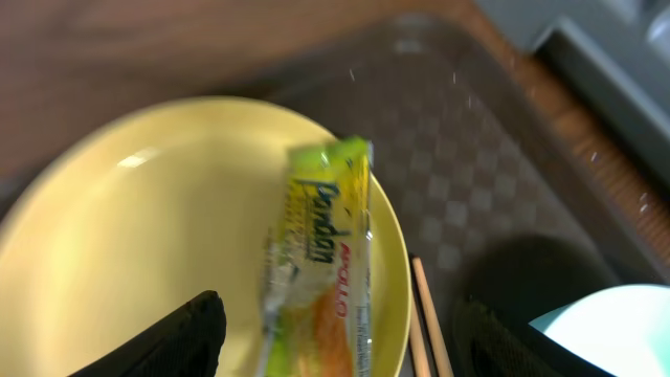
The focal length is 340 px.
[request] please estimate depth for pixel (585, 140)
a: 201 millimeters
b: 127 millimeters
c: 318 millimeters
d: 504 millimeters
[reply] a
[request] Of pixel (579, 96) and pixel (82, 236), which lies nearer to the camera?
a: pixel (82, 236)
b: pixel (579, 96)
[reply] a
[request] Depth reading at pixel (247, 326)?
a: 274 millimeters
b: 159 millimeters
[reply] b
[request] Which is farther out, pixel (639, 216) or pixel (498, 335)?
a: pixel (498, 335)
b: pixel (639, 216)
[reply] b
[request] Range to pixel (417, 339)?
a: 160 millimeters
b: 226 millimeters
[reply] a
